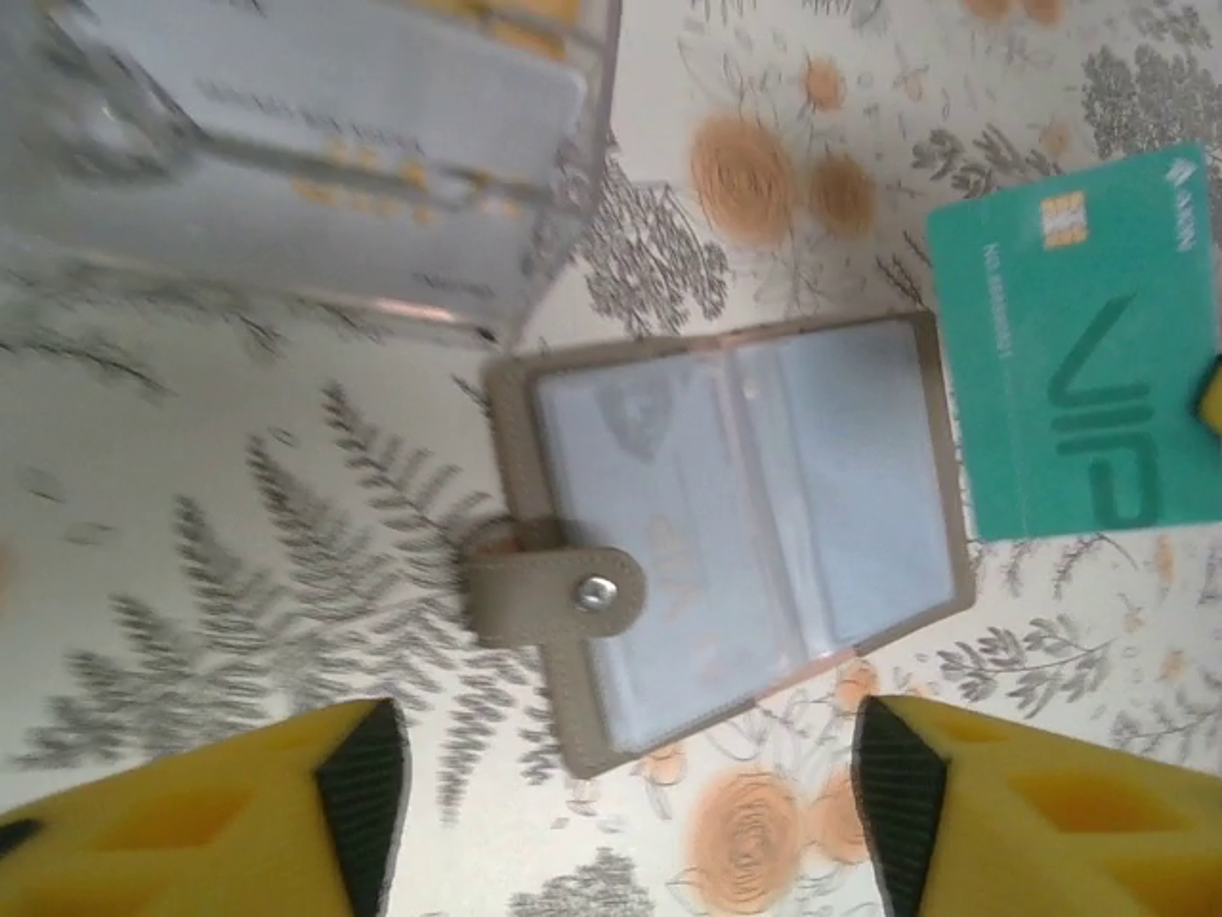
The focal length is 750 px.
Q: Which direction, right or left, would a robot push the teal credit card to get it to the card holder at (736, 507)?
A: left
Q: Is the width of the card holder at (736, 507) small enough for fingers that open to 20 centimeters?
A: yep
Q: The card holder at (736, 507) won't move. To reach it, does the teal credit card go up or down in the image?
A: down
